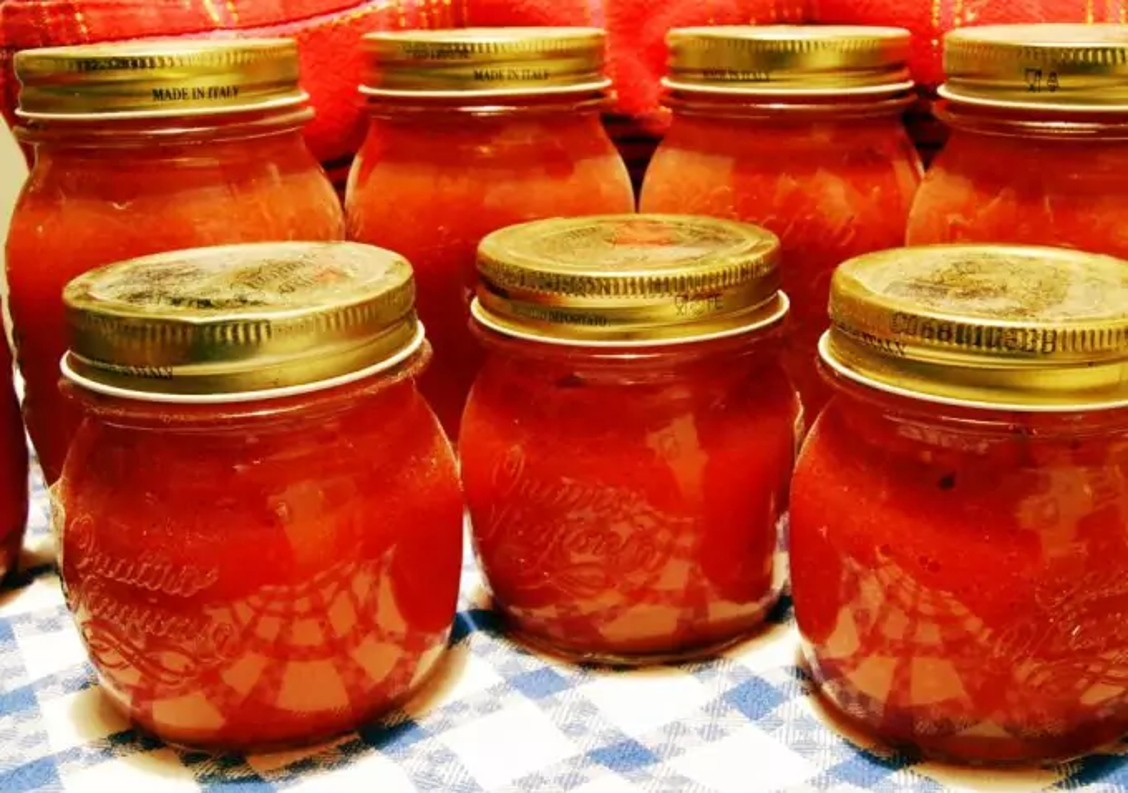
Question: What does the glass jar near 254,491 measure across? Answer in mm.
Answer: 80

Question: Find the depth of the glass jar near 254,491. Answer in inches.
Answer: 15.7

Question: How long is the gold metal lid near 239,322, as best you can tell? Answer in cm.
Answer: 6.8

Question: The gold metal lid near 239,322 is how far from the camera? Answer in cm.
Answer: 39.1

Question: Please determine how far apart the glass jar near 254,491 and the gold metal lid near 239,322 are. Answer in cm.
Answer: 3.5

